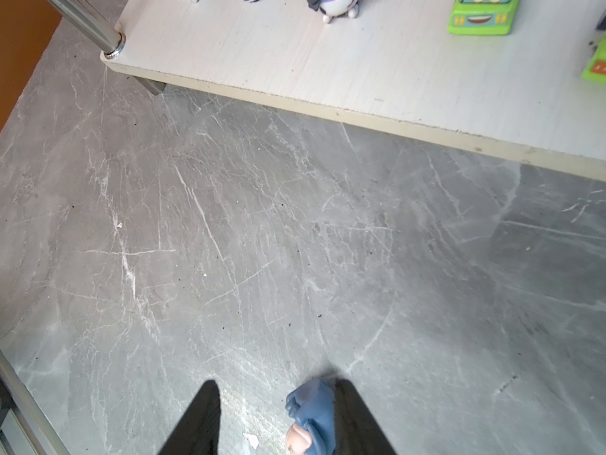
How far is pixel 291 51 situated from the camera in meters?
0.225

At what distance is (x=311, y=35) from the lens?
0.222 meters

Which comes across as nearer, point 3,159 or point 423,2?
point 423,2

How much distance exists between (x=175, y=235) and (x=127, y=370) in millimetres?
127

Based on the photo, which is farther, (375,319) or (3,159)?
(3,159)

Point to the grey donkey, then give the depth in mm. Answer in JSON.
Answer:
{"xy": [314, 423], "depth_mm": 194}

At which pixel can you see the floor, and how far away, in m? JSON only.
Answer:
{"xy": [179, 238], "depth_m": 0.300}

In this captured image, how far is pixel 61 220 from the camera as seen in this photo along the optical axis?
1.222 feet

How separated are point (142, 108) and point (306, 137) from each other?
0.780 ft

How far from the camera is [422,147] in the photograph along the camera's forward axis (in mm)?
243

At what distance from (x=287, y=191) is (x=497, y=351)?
0.181m

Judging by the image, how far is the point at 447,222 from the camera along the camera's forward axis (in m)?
0.224

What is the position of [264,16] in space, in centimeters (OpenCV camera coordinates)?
(-3.2, -16.0, 24.4)

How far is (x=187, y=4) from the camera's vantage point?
286mm

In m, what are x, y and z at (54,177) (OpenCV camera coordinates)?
(-0.352, -0.066, 0.402)

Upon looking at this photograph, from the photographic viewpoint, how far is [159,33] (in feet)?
0.951

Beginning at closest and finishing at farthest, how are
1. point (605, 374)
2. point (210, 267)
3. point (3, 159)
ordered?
point (605, 374)
point (210, 267)
point (3, 159)

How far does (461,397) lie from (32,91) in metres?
0.716

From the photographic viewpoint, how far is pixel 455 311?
0.209 meters
